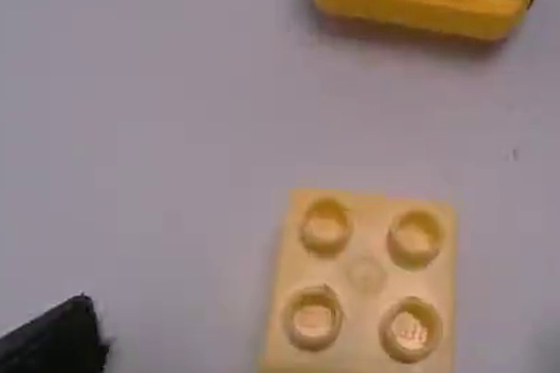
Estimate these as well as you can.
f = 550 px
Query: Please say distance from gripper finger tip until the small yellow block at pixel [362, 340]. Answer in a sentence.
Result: The small yellow block at pixel [362, 340] sits 0.8cm from the gripper's fingertips.
